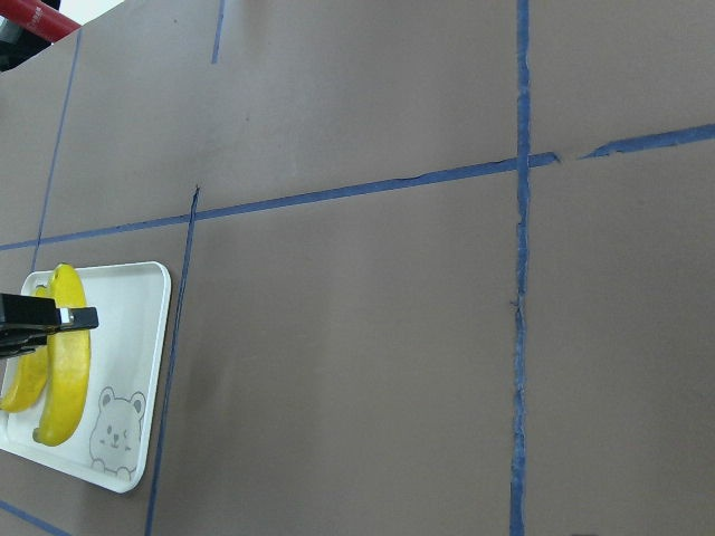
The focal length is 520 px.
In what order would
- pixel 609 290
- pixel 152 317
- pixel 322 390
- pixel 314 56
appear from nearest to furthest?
pixel 609 290, pixel 322 390, pixel 314 56, pixel 152 317

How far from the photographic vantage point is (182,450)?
554 millimetres

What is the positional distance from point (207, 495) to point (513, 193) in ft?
1.358

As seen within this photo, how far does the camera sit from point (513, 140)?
1.335ft

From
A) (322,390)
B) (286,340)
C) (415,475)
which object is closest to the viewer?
(415,475)

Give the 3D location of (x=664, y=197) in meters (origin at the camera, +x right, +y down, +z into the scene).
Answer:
(0.200, -0.045, 0.338)

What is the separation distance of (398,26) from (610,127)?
0.771ft

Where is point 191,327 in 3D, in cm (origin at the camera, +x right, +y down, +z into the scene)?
(-19.0, 7.0, 58.6)

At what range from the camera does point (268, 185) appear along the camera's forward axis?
22.03 inches

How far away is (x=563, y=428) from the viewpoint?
0.345 metres

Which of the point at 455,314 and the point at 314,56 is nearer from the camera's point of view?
the point at 455,314

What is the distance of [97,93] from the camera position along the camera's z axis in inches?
33.00

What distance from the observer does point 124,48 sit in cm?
81.5

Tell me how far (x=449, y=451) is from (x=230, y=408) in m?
0.242

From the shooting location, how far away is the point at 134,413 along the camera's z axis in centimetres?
61.0

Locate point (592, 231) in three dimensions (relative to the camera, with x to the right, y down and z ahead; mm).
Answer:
(163, -24, 360)

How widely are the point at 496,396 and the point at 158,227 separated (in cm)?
48.2

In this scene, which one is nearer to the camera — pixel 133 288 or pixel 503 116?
pixel 503 116

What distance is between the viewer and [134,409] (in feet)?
2.007

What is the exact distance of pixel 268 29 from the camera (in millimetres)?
614

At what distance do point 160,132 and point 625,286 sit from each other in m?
0.609

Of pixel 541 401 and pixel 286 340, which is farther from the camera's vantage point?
pixel 286 340

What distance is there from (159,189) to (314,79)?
10.58 inches
